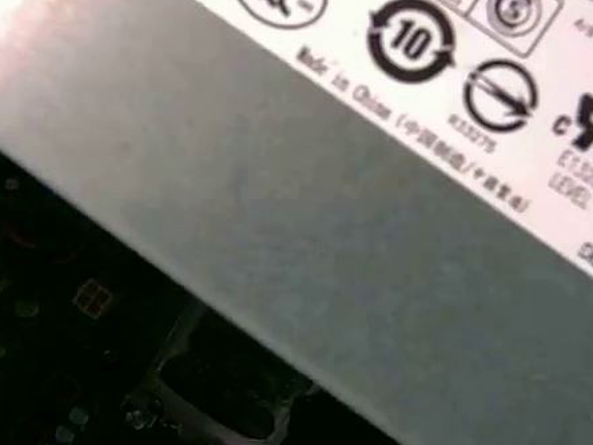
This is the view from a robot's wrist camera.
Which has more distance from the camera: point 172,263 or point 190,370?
Point 190,370.
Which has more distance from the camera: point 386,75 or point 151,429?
Point 151,429.
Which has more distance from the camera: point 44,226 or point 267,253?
Point 44,226.
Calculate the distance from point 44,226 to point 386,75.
17 cm.
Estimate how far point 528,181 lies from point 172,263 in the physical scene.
3 cm.
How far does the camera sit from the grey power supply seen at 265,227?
4 cm.
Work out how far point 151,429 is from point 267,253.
16 cm.
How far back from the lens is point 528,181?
4 cm.
